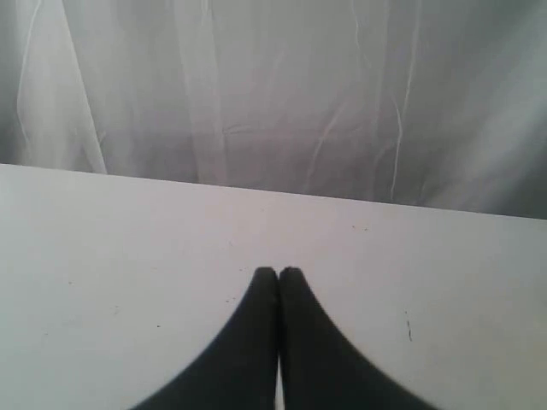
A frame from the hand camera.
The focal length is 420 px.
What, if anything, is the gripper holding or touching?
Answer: Nothing visible.
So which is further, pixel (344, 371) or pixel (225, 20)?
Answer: pixel (225, 20)
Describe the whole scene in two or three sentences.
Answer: A dark, tapered gripper reaches up from the bottom of the view over a plain pale surface with a few small dark marks. Behind the surface hangs a greyish, wrinkled sheet that looks slightly translucent. No loose objects are clearly visible on the surface.
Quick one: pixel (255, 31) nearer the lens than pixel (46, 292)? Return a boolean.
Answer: false
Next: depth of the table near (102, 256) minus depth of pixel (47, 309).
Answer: 3 inches
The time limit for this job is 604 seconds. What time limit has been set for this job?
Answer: 604 seconds
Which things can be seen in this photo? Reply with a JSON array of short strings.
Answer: ["dark gripper fingers", "pale flat surface", "grey wrinkled sheet"]
